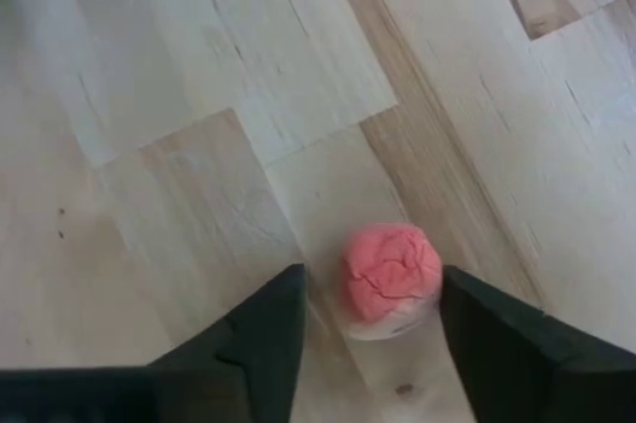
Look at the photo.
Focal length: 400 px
Measured from the camera, the crinkled orange-pink ball is 10 cm away.
